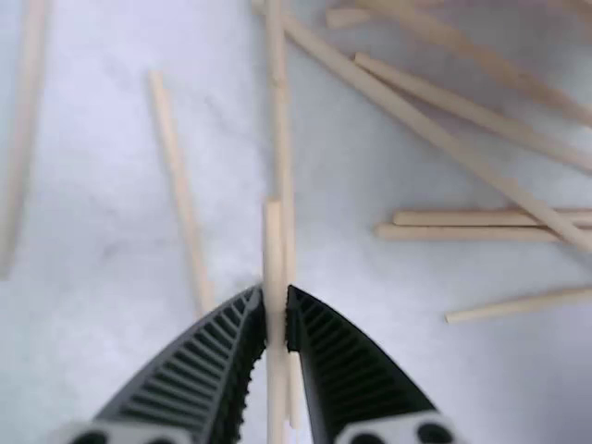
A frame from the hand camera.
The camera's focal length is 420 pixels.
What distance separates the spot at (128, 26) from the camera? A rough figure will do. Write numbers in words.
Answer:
Fourteen centimetres.
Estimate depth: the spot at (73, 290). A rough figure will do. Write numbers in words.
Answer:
Eighteen centimetres.
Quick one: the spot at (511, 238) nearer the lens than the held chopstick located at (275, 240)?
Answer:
Nope.
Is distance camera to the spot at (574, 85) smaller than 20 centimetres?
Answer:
Yep.
